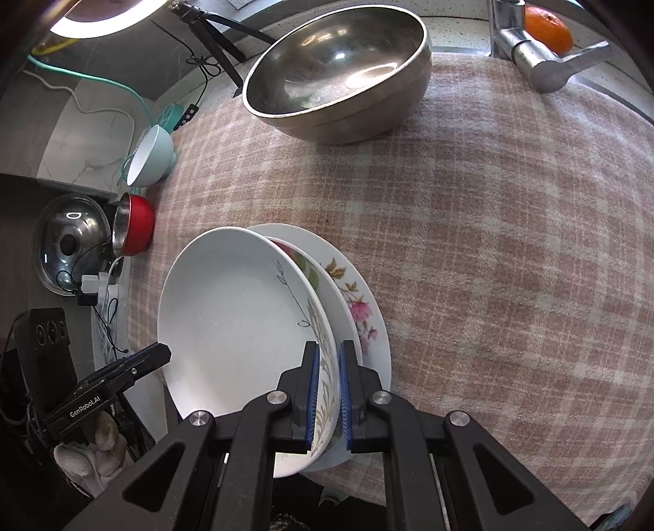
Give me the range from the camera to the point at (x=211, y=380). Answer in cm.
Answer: 18.7cm
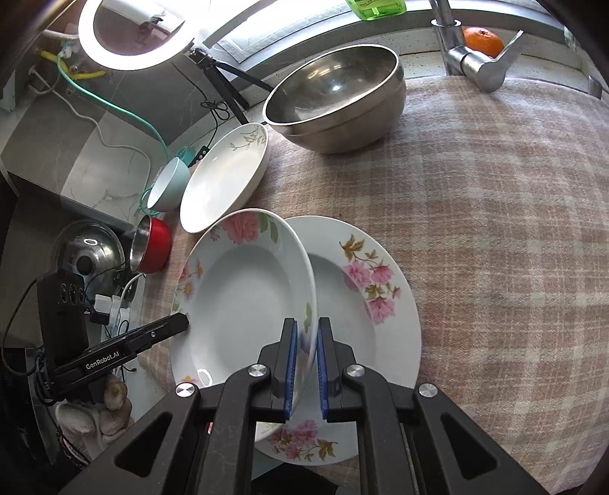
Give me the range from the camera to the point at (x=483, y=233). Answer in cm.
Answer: 13.4cm
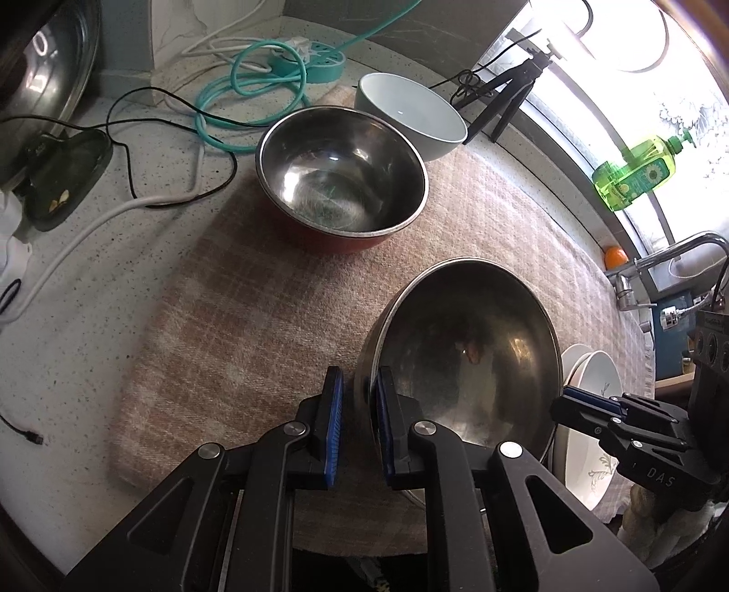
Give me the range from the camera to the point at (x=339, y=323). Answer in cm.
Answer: 18.7cm
